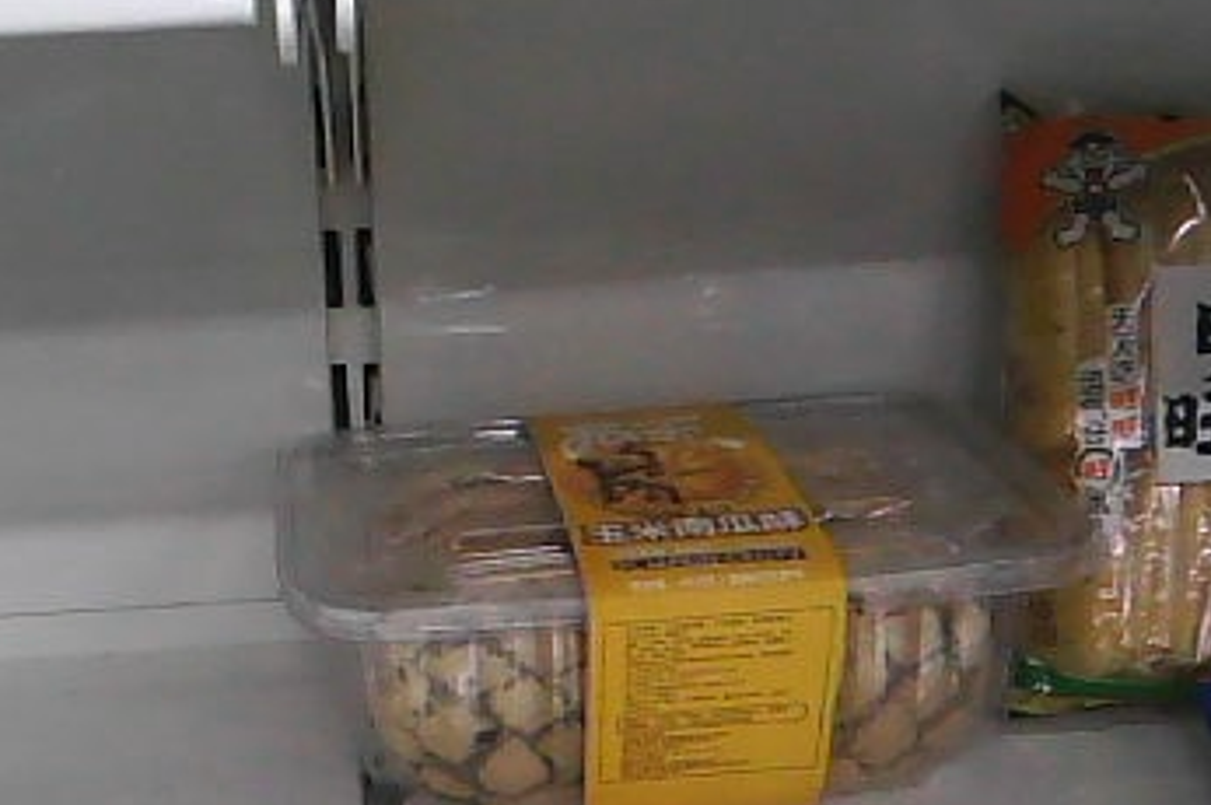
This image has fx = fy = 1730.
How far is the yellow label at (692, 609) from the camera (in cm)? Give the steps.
True size: about 7.1 cm
Endpoints: (589, 623), (846, 590)
Size in pixels = sqrt((846 - 589)^2 + (623 - 590)^2) = 259 px
Depth = focal length * true size / size in pixels = 1730 * 7.1 / 259 = 47.4 cm
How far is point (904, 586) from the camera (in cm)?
48.2
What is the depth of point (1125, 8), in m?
0.576
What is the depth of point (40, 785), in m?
0.571
